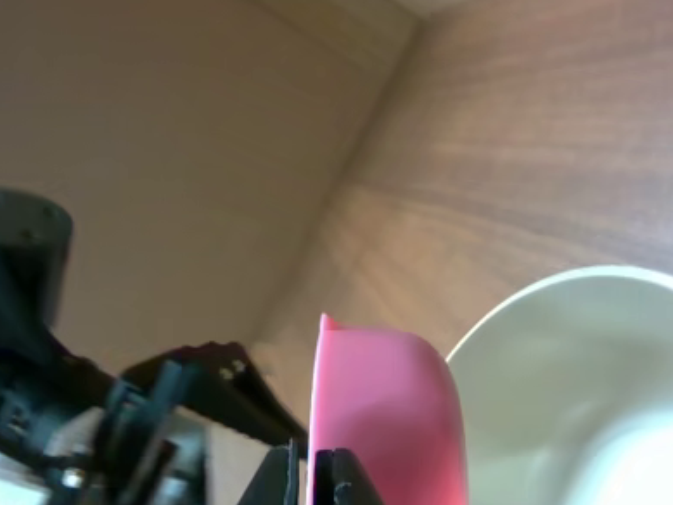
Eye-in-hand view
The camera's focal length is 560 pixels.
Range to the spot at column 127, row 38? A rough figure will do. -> About 81 centimetres
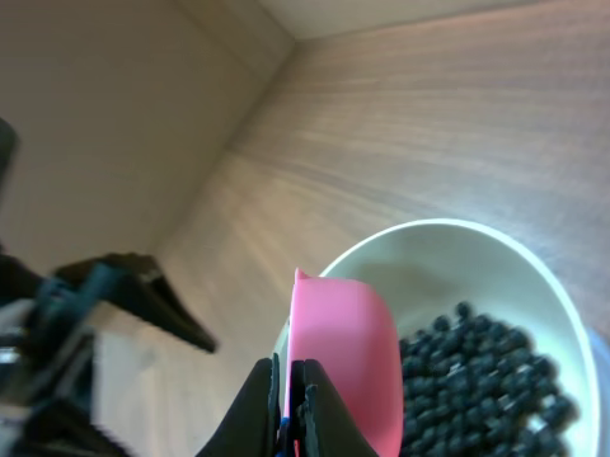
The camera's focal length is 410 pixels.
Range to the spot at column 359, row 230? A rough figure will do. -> About 42 centimetres
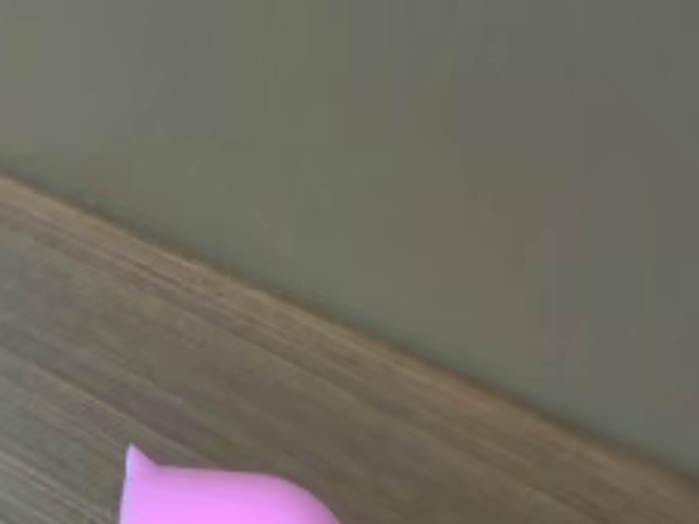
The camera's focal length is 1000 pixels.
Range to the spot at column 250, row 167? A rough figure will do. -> About 43 centimetres
